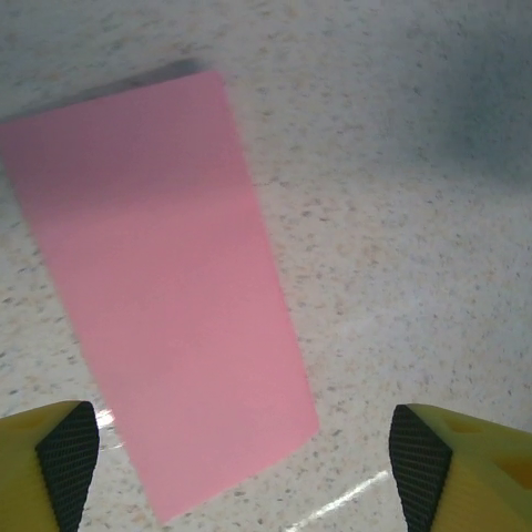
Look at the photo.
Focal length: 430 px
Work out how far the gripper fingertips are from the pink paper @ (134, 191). 12.2 centimetres.
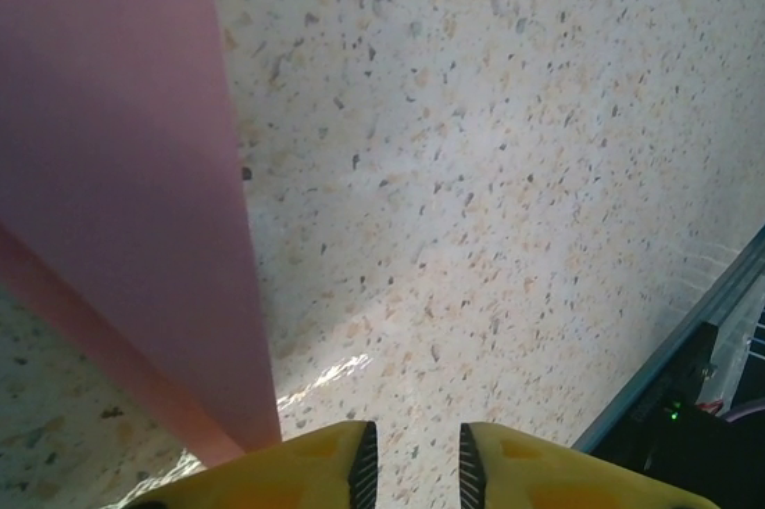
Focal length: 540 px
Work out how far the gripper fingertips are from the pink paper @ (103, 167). 6.5 centimetres.
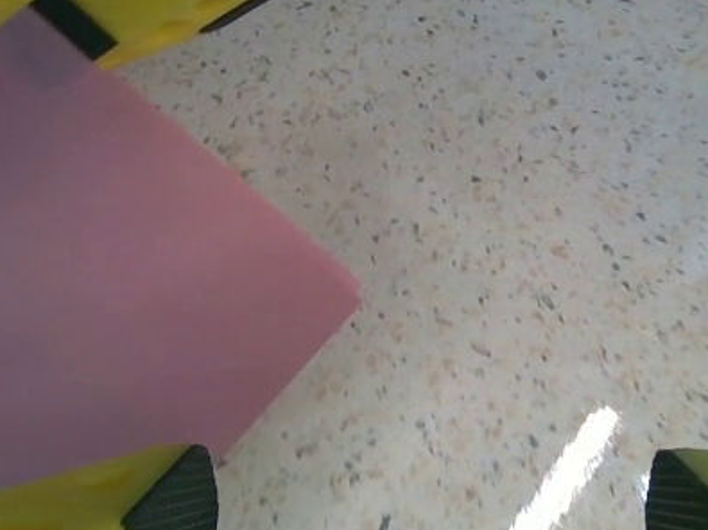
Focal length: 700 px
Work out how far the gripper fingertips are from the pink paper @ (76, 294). 12.5 centimetres.
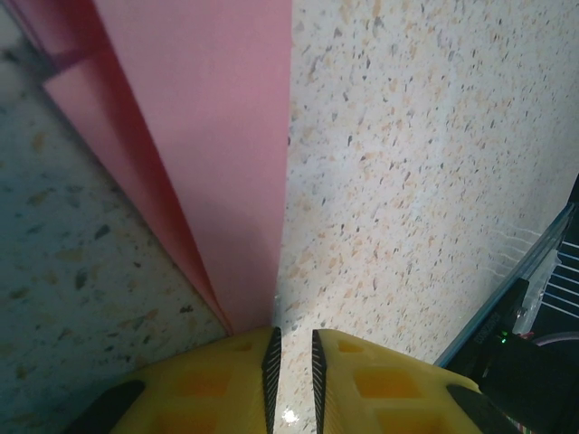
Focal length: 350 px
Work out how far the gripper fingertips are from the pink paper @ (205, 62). 7.1 centimetres.
